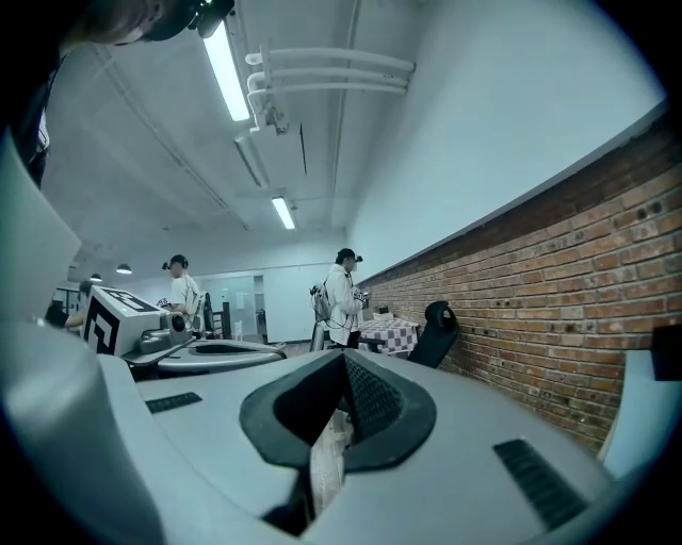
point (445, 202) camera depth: 0.896 meters.
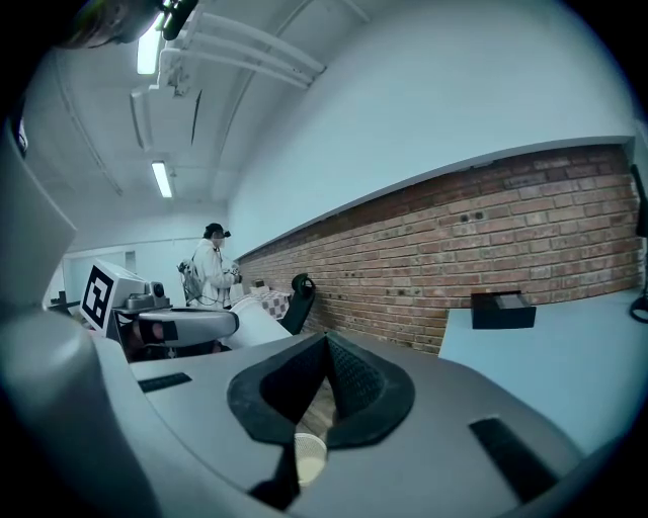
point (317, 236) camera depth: 1.342 meters.
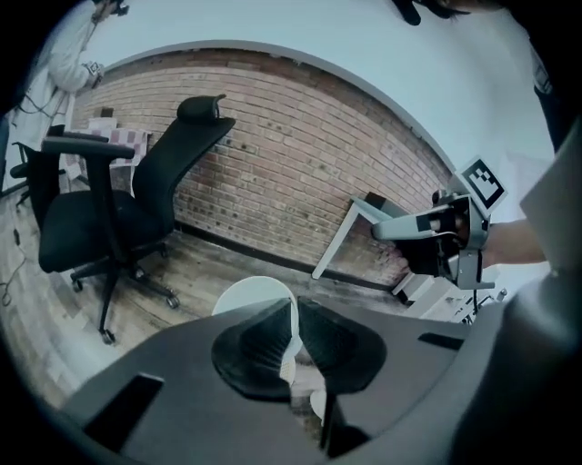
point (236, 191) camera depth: 0.884 meters.
